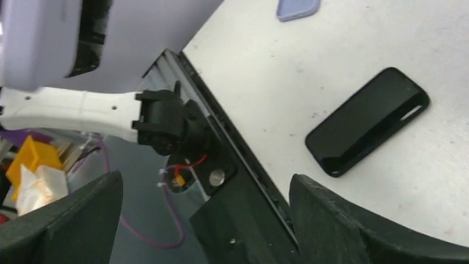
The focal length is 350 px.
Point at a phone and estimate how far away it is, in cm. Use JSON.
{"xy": [389, 100], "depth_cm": 42.1}
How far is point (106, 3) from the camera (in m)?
0.294
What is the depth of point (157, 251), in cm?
61.5
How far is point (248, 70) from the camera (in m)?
0.613
